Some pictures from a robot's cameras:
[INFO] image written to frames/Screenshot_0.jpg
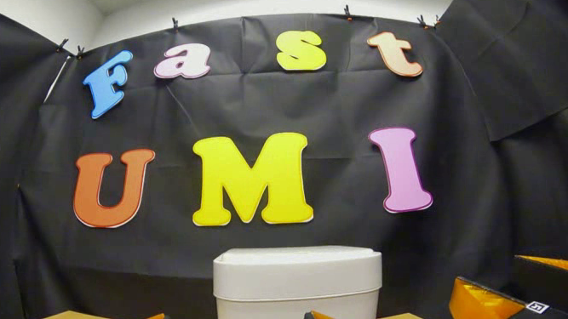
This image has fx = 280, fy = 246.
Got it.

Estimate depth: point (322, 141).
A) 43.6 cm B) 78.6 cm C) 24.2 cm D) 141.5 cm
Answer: B
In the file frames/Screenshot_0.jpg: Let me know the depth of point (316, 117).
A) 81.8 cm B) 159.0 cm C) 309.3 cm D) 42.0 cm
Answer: A
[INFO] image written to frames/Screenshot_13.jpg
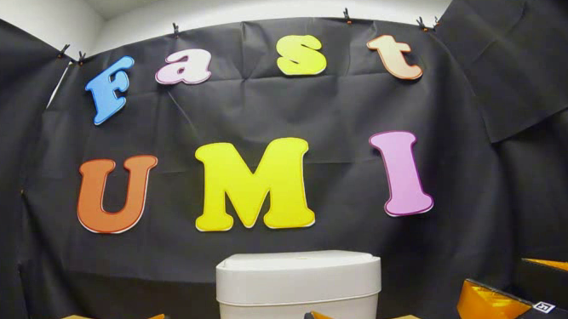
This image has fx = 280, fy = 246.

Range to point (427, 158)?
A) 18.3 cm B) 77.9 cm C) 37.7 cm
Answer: B
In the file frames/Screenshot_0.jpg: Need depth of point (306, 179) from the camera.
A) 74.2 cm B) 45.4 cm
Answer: A
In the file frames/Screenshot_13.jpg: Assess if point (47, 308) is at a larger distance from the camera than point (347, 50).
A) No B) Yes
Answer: A
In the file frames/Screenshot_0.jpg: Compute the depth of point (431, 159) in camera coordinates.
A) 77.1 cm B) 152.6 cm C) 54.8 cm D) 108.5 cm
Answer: A
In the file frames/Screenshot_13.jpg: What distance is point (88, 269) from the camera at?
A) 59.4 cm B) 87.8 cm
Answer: A
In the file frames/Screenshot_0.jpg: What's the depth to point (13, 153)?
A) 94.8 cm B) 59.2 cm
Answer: B
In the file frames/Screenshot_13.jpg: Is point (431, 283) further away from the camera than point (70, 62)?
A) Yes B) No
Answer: B
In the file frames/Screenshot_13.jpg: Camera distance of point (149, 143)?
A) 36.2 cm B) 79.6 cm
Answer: B
